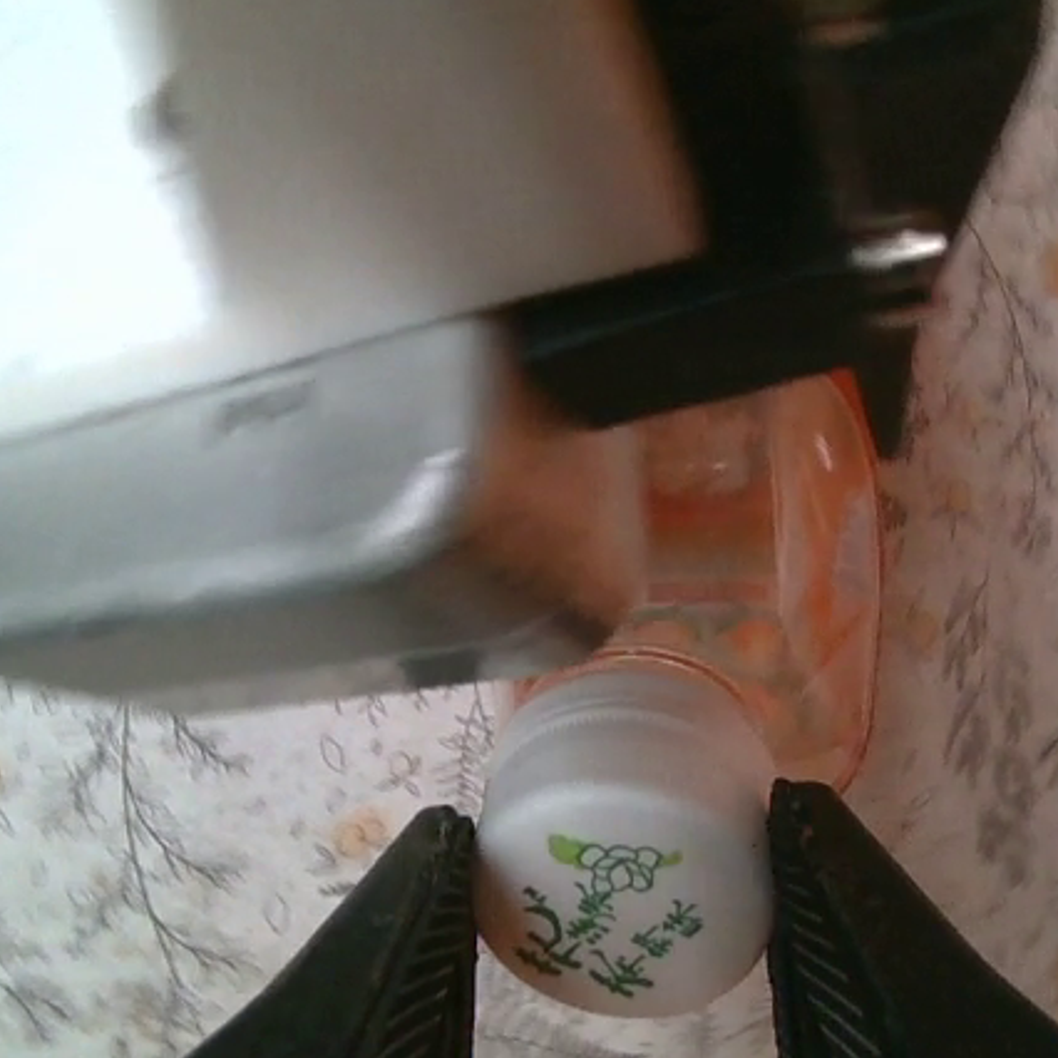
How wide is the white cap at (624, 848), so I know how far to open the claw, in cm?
2.6 centimeters
